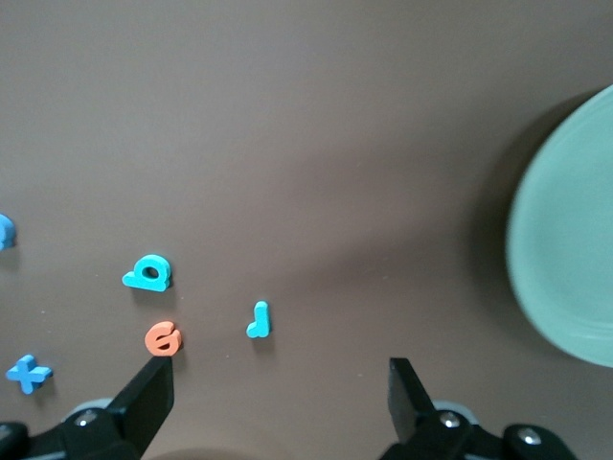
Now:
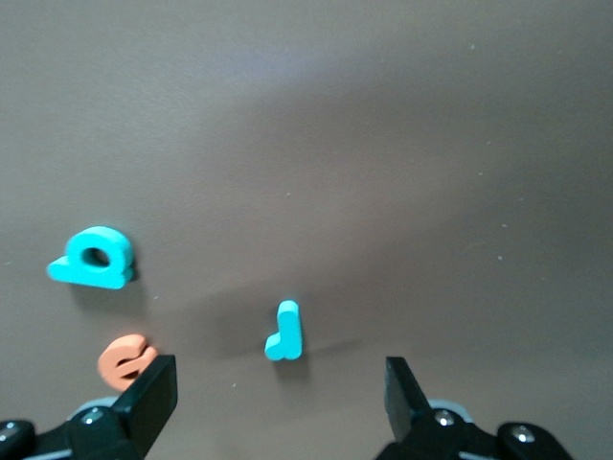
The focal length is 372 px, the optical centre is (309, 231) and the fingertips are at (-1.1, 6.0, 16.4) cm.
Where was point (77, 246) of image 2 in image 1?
[139, 266]
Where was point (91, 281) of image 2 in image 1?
[146, 286]
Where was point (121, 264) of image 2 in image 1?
[164, 276]
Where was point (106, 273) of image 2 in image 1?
[155, 282]
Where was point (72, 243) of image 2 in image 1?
[137, 264]
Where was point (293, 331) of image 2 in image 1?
[264, 319]
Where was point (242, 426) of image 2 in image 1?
[231, 384]
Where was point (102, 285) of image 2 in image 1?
[152, 289]
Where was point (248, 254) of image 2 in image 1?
[239, 271]
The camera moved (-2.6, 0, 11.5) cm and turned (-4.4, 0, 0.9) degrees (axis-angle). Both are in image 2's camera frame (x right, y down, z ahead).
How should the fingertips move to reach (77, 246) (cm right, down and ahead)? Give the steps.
Match in image 1: (139, 266)
Lens distortion: small
Without the rotation = (139, 266) rotated by (4.4, 0, -0.9) degrees = (140, 240)
Parallax in x = 140 - 77 = 63 px
Pixels from centre = 140 - 309 = -169 px
Depth = (focal length * move right - pixels from centre * move ahead) / parallax = (372 * (-2.6) - (-169) * 11.5) / 63 = (-967.2 - (-1943.5)) / 63 = 976.3 / 63 = 15.5 cm
Right of the camera = (x - centre x) * depth / focal length = (77 - 309) * 15.5 / 372 = -9.7 cm
Down from the camera = (y - centre y) * depth / focal length = (246 - 231) * 15.5 / 372 = 0.6 cm
Offset = (right, down, depth) - fingertips = (-9.7, 0.6, 15.5) - (-1.1, 6.0, 16.4) = (-8.6, -5.4, -0.9) cm
Would closing now pinch that exact spot? no
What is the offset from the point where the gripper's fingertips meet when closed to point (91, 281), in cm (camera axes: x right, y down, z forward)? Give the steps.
Match in image 1: (146, 286)
Lens distortion: small
Without the rotation = (146, 286) rotated by (4.4, 0, -0.9) degrees = (148, 260)
Parallax in x = 148 - 91 = 57 px
Pixels from centre = 148 - 309 = -161 px
Depth = (focal length * move right - pixels from centre * move ahead) / parallax = (372 * (-2.6) - (-161) * 11.5) / 57 = (-967.2 - (-1851.5)) / 57 = 884.3 / 57 = 15.5 cm
Right of the camera = (x - centre x) * depth / focal length = (91 - 309) * 15.5 / 372 = -9.1 cm
Down from the camera = (y - centre y) * depth / focal length = (281 - 231) * 15.5 / 372 = 2.1 cm
Offset = (right, down, depth) - fingertips = (-9.1, 2.1, 15.5) - (-1.1, 6.0, 16.4) = (-8.0, -3.9, -0.9) cm
Would closing now pinch that exact spot? no
